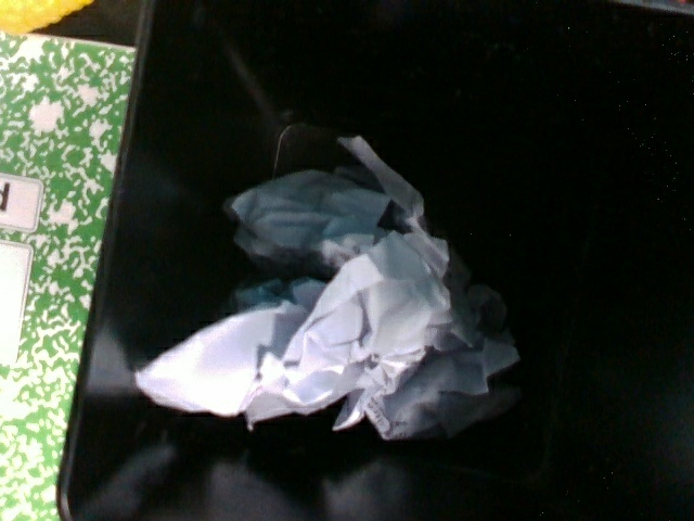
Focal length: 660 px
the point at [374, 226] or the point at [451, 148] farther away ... the point at [451, 148]
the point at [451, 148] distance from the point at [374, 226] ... 8.5 centimeters
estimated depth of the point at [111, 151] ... 22.1 centimeters
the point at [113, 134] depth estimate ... 22.1 centimeters
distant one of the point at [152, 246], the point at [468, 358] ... the point at [468, 358]
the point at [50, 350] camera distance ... 22.4 centimeters
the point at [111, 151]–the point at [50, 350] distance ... 7.0 centimeters
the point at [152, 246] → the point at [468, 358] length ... 9.2 centimeters
